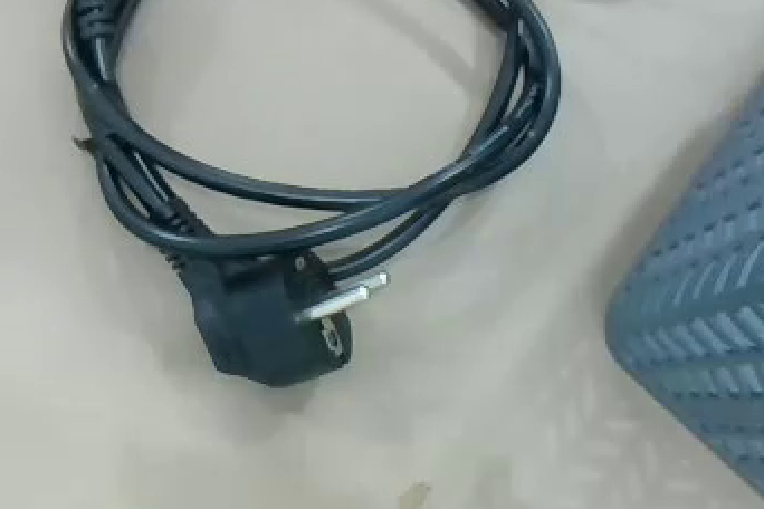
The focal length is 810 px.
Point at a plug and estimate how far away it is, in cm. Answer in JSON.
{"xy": [271, 320], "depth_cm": 21.4}
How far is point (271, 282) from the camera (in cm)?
21.6
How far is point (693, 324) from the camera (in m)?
0.212
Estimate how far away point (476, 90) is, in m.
0.271
